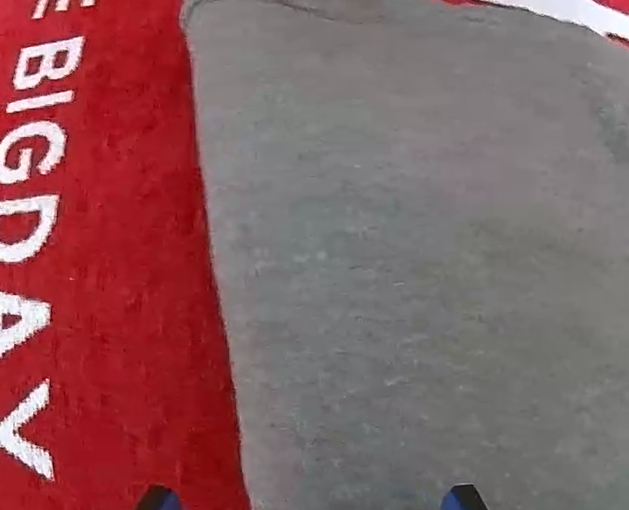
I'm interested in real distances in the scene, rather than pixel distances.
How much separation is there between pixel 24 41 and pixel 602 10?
30.1cm

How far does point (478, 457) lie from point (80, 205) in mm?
170

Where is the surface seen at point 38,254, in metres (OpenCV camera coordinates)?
(-0.106, -0.004, 0.190)

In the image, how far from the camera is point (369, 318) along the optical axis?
16.7cm

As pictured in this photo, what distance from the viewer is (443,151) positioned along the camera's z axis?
0.620 ft

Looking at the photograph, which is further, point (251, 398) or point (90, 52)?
point (90, 52)

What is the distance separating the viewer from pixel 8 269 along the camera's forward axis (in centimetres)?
18.7

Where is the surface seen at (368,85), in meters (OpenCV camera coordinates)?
(0.021, -0.066, 0.200)

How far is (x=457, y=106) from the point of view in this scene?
199mm

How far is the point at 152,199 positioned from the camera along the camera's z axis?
19.9cm

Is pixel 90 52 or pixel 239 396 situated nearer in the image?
pixel 239 396

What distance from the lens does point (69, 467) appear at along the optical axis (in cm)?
16.6

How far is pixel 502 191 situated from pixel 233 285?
0.327ft

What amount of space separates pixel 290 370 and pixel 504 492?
7.8cm

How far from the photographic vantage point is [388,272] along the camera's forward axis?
0.564 ft

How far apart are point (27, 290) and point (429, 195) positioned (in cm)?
15.2

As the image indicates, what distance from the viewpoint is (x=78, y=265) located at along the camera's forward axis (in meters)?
0.19

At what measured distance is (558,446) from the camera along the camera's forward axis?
15.4 centimetres

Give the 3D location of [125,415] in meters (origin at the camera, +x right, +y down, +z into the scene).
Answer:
(-0.066, 0.054, 0.174)

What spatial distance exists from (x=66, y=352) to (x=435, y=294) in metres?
0.13
